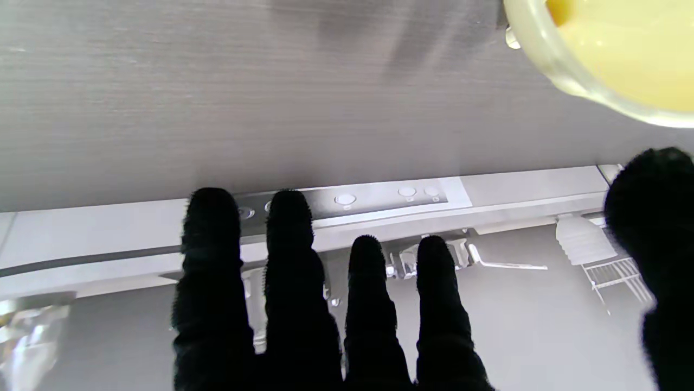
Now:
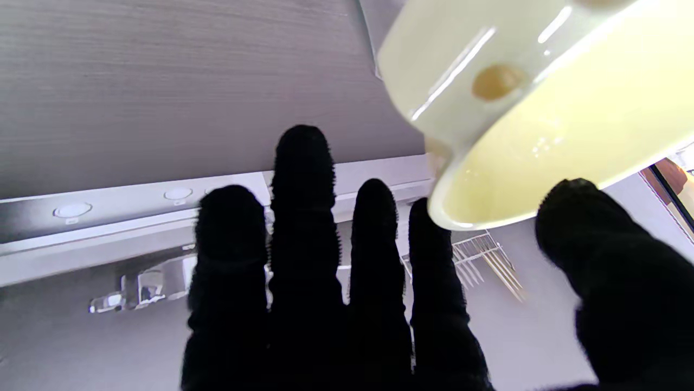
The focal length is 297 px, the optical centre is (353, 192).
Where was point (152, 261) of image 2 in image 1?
[405, 244]
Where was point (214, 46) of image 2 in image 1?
[529, 101]
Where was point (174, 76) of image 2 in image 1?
[484, 119]
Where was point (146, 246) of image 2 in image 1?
[397, 232]
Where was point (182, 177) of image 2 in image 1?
[410, 178]
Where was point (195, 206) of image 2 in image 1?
[422, 203]
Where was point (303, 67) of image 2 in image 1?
[572, 109]
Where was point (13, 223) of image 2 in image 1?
[314, 206]
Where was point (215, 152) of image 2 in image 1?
[450, 162]
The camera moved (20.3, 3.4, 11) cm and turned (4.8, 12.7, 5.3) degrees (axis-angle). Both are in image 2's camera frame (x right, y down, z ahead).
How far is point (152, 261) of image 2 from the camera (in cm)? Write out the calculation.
Match in image 1: (405, 244)
Lens distortion: small
With the camera's turn undone = (405, 244) rotated by (-4.8, -12.7, -5.3) degrees = (345, 267)
Parallax in x = 345 - 152 = 193 px
Pixels from centre = 345 - 353 = -8 px
Depth = (focal length * move right - pixels from centre * move ahead) / parallax = (297 * 20.3 - (-8) * 11) / 193 = (6029.1 - (-88)) / 193 = 6117.1 / 193 = 31.7 cm
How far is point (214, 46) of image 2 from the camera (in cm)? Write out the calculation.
Match in image 1: (529, 101)
Lens distortion: small
With the camera's turn undone = (529, 101) rotated by (-4.8, -12.7, -5.3) degrees = (440, 124)
Parallax in x = 440 - 214 = 226 px
Pixels from centre = 440 - 353 = 87 px
Depth = (focal length * move right - pixels from centre * move ahead) / parallax = (297 * 20.3 - 87 * 11) / 226 = (6029.1 - 957) / 226 = 5072.1 / 226 = 22.4 cm
